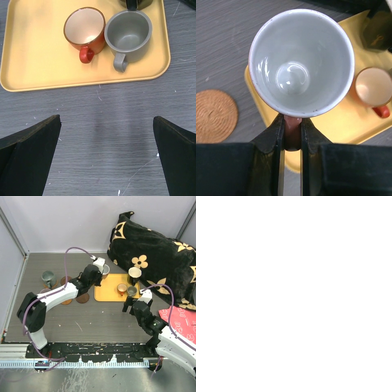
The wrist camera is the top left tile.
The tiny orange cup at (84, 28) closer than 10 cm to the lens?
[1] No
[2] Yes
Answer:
1
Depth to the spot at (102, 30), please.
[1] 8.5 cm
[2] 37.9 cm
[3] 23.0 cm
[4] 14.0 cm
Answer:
3
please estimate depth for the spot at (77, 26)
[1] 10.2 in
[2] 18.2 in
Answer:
1
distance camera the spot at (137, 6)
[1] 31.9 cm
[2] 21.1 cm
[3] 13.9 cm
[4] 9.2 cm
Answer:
2
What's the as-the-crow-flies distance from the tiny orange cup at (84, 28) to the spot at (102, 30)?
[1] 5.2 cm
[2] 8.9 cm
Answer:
1
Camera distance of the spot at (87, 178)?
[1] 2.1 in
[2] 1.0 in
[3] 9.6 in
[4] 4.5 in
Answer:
3
